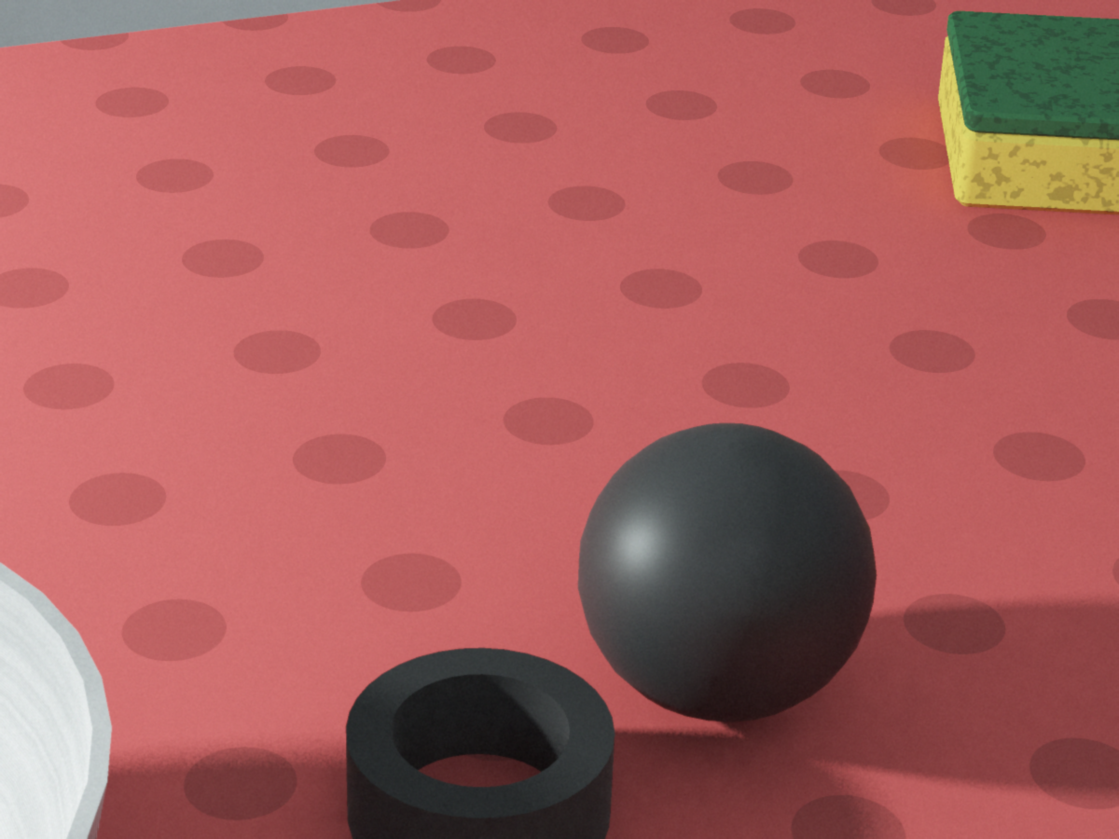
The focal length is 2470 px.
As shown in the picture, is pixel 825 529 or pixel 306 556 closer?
pixel 825 529

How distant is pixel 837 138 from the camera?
2.311ft

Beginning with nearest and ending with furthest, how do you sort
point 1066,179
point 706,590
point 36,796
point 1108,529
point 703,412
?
point 36,796 < point 706,590 < point 1108,529 < point 703,412 < point 1066,179

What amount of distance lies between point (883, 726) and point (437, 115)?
0.29 metres

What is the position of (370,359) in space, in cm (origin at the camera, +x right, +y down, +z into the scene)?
(-4.5, -1.4, 59.1)

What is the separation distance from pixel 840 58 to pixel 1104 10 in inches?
3.92

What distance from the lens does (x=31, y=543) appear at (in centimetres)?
52.1

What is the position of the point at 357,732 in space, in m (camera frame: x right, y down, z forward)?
(-0.036, 0.056, 0.441)

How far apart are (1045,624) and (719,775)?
0.283 feet

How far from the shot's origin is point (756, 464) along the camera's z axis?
452 millimetres

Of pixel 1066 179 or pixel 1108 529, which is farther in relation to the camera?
pixel 1066 179

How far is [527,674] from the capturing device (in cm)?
45.7

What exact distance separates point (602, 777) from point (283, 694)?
76 mm

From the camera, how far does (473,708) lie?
0.46 m

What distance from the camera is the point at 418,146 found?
2.268 ft

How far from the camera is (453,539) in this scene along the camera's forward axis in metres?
0.53

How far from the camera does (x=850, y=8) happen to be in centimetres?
78.7
